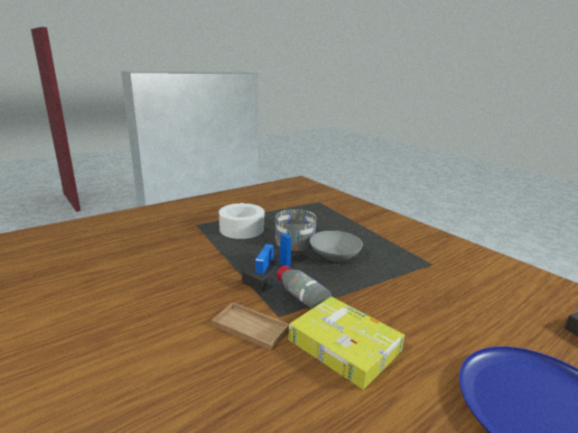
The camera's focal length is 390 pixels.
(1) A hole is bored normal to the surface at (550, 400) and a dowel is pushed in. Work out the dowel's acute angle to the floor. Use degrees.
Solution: 90 deg.
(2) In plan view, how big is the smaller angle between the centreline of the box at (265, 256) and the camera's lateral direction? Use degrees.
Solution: 76 deg.
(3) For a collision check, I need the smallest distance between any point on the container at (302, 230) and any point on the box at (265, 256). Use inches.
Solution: 2 inches.
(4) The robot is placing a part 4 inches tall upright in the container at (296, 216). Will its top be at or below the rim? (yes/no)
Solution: No.
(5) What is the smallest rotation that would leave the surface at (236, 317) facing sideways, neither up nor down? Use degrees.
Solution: 90 deg.
